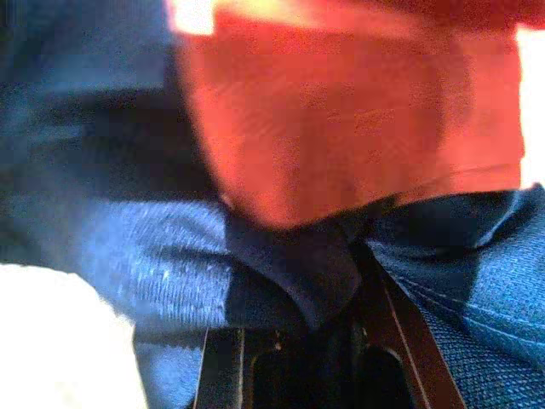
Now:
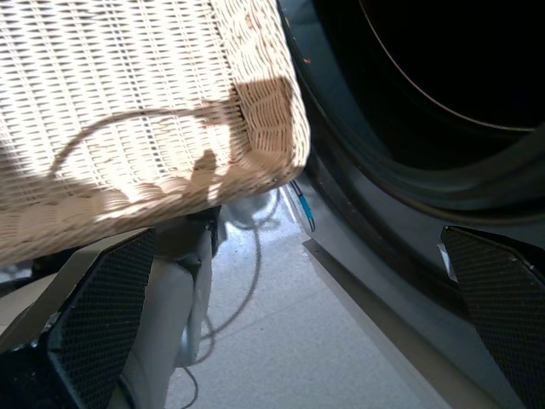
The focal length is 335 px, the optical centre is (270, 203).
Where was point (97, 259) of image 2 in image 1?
on the gripper
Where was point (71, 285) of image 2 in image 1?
on the gripper
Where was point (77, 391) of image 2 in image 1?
on the gripper
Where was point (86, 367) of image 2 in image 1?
on the gripper
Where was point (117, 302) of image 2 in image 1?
on the gripper
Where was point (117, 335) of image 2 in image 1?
on the gripper
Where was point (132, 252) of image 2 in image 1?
on the gripper
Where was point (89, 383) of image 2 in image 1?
on the gripper
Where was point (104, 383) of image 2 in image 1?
on the gripper
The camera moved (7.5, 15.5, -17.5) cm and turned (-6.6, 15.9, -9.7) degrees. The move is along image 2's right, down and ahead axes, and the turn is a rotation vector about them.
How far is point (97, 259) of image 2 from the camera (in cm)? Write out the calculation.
Same point in image 1: it moves with the camera, so can't triangulate
Depth ~ 7.4 cm
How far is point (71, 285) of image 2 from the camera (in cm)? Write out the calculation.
Same point in image 1: it moves with the camera, so can't triangulate
Depth ~ 6.7 cm
